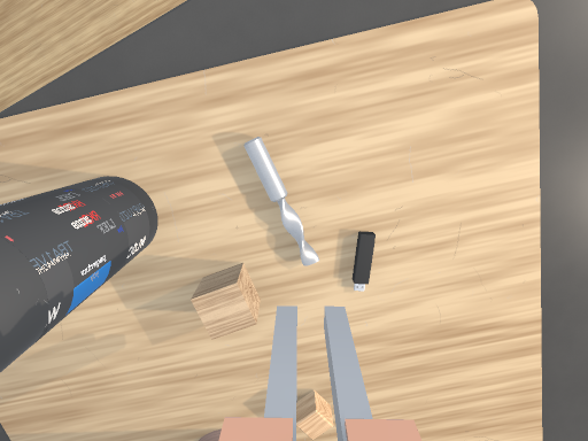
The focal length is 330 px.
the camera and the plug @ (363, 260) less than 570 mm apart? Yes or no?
Yes

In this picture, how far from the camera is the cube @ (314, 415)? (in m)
Around 0.261 m

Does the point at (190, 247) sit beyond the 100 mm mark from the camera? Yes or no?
Yes

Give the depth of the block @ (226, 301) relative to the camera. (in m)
Around 0.219 m

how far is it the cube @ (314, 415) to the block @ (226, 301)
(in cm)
Around 12.4 cm

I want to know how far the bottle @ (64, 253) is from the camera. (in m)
Around 0.141 m

